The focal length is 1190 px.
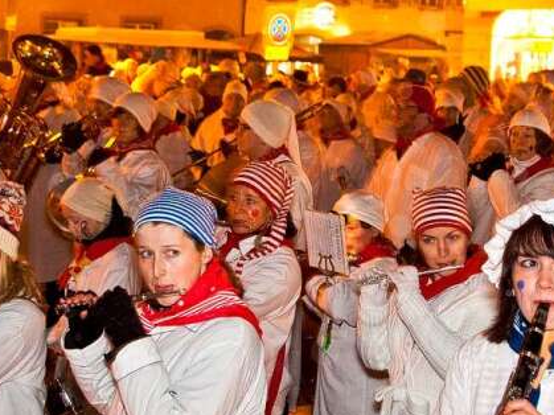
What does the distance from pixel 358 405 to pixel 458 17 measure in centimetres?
4109

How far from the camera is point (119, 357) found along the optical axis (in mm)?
3563

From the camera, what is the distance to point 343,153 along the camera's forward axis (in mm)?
11093

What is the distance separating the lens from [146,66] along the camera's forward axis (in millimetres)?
17202

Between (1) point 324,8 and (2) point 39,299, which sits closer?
(2) point 39,299

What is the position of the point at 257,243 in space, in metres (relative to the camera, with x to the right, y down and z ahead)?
(-0.09, 0.16, 5.34)

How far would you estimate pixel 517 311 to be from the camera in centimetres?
312

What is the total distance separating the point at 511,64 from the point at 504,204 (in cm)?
2347

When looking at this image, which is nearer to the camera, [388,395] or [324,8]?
[388,395]

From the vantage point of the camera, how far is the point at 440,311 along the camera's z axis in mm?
4517

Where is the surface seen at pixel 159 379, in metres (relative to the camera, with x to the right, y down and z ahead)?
(-0.35, 0.51, 3.61)

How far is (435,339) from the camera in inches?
171

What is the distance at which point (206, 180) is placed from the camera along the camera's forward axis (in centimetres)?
749

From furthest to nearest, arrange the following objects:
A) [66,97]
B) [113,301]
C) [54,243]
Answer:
[66,97]
[54,243]
[113,301]

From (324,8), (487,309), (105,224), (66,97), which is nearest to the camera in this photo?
(487,309)

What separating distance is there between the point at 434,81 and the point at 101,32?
15.2 meters

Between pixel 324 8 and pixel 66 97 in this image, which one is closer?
pixel 66 97

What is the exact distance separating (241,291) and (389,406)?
2.46ft

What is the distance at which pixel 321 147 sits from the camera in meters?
11.4

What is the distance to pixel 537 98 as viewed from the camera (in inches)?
503

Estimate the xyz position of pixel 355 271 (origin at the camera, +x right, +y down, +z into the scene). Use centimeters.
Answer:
(36, 29, 550)

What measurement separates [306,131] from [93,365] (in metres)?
8.13

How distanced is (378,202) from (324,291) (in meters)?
0.49
